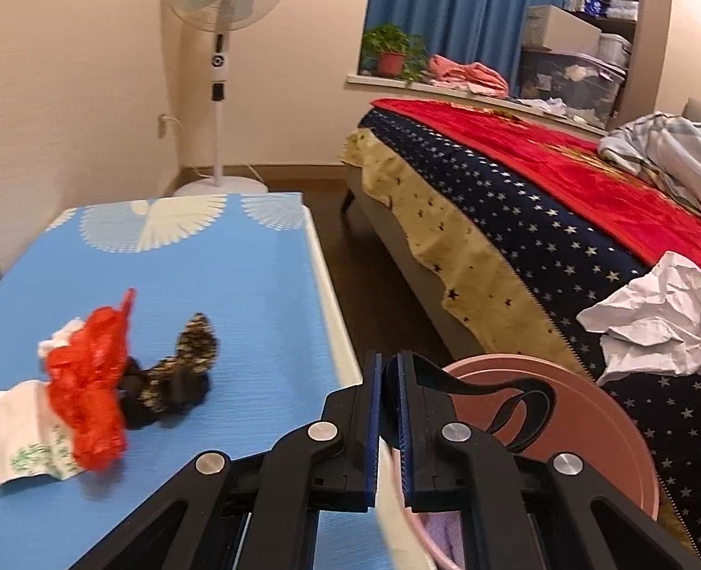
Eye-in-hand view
<question>How much distance separates the camera from point (270, 174)?</question>
<answer>1544 mm</answer>
<question>Say which is nearer to the lens: point (448, 555) or point (473, 540).</question>
<answer>point (473, 540)</answer>
<question>Which sits in front relative to the camera, point (395, 463) or point (338, 224)?</question>
<answer>point (395, 463)</answer>
<question>Which is the closer of the two, point (383, 20) or point (684, 239)?</question>
<answer>point (684, 239)</answer>
<question>How distant is point (395, 463) from point (473, 540)?</question>
<answer>194 mm</answer>
<question>How far are point (684, 239) and point (448, 555) from each other?</question>
<answer>470 mm</answer>
